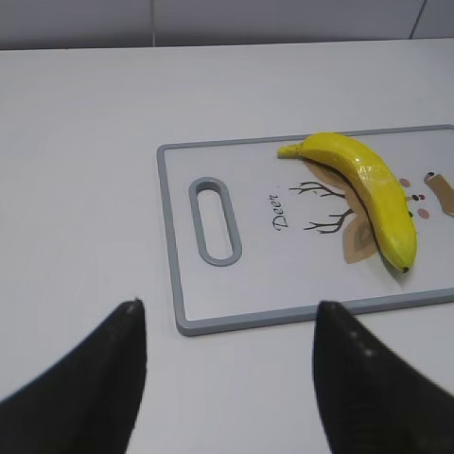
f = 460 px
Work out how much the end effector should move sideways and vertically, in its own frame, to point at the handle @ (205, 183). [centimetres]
left: 2.1 / down: 6.6
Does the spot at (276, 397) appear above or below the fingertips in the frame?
below
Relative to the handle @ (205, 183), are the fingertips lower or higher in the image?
lower
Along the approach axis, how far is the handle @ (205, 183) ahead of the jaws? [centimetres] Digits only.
35.6
